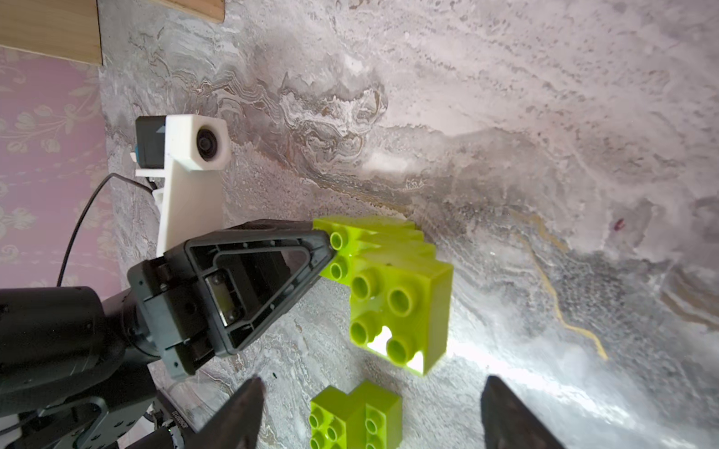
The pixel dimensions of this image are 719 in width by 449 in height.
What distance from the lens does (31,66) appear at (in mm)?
520

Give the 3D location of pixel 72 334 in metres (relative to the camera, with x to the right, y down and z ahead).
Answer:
(-0.168, 0.060, 0.184)

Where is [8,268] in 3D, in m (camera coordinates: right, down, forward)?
(-0.594, 0.070, 0.535)

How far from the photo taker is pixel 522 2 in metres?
0.135

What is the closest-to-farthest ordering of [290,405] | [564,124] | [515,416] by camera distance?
1. [515,416]
2. [564,124]
3. [290,405]

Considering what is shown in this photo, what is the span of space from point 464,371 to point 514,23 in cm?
16.9

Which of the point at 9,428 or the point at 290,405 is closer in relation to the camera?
the point at 9,428

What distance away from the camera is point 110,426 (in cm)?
23.3

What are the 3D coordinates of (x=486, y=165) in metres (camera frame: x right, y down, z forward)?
(0.064, -0.028, 0.153)

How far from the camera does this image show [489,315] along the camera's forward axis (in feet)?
0.531

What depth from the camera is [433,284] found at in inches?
3.79

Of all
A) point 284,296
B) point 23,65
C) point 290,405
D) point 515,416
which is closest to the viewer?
point 515,416

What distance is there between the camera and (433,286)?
97 mm

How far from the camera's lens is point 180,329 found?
0.167m

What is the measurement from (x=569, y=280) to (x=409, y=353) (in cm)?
9.0

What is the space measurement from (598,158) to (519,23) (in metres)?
0.067

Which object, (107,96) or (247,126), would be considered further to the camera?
(107,96)

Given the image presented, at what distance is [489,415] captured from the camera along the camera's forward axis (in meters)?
0.094

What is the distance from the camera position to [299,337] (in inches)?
10.62

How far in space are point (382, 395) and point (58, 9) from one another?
0.673 meters

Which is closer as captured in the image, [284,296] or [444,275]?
[444,275]

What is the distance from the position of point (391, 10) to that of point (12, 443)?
1.136 ft

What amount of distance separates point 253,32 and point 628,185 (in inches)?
10.89
